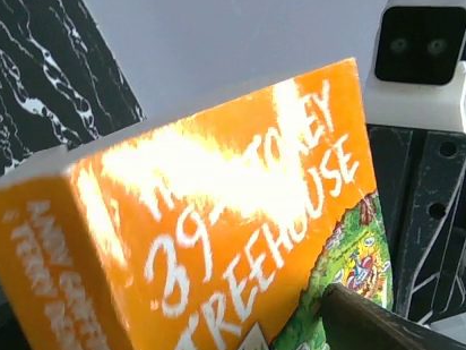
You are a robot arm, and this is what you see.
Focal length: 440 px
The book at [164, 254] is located 0.07 meters from the end effector's fingertips.
